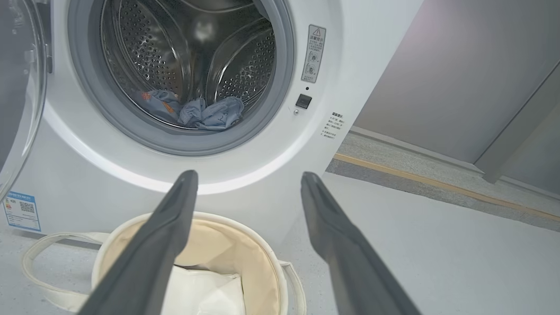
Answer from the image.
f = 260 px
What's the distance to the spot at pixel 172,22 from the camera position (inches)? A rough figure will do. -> 26in
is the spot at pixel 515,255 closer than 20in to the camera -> No
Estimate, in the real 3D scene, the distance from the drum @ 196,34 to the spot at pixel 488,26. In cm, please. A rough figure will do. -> 144cm
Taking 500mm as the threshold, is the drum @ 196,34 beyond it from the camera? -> Yes
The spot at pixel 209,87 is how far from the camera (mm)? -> 762mm
